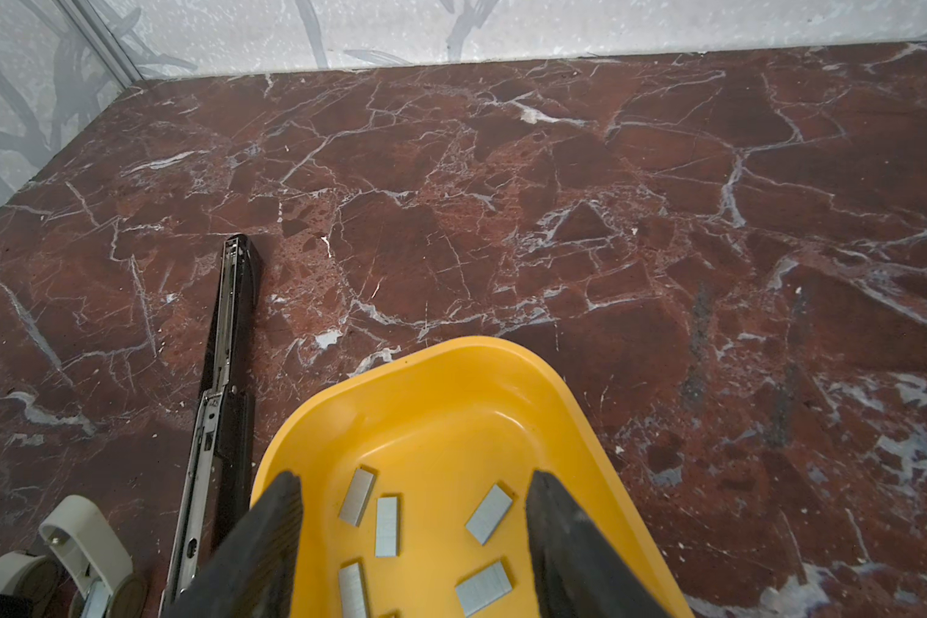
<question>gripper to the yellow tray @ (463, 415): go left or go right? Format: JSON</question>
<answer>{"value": "right"}</answer>
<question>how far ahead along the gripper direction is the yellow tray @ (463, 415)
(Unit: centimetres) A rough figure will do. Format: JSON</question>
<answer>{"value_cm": 13}</answer>
